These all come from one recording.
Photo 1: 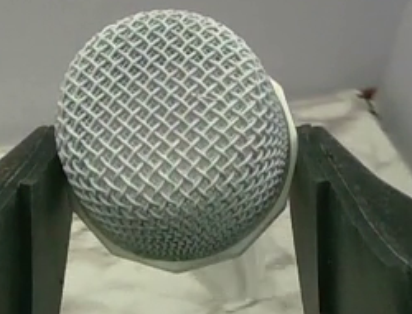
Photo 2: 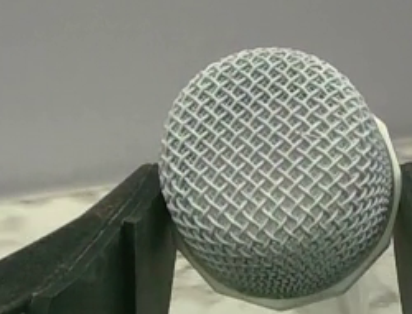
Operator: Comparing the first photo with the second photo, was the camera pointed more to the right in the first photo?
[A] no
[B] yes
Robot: [B]
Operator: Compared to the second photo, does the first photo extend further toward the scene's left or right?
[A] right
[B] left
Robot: [A]
